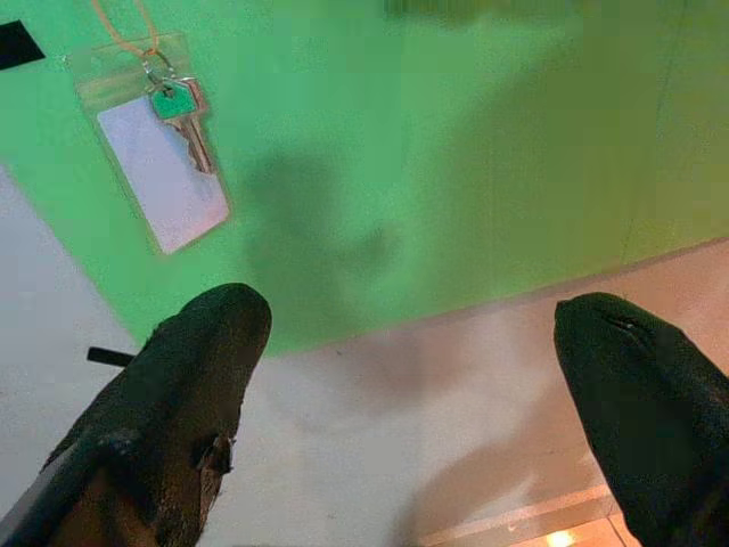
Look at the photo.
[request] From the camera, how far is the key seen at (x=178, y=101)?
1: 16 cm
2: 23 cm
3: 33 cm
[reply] 2: 23 cm
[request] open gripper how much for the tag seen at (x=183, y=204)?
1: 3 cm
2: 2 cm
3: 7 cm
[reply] 1: 3 cm
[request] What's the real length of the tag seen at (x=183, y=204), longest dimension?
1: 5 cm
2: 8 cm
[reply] 2: 8 cm
